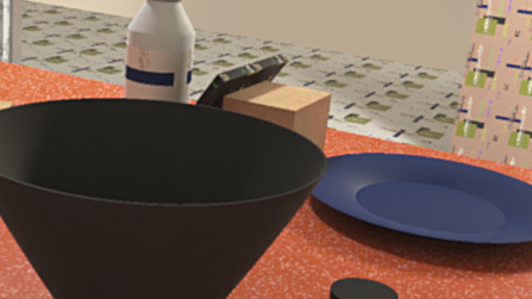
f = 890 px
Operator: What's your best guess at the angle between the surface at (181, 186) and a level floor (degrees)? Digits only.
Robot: 60
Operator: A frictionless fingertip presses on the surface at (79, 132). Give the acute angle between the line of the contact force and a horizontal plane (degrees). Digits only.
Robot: 28
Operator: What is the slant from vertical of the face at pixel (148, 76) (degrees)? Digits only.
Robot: 0
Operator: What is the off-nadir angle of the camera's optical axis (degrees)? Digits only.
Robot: 74
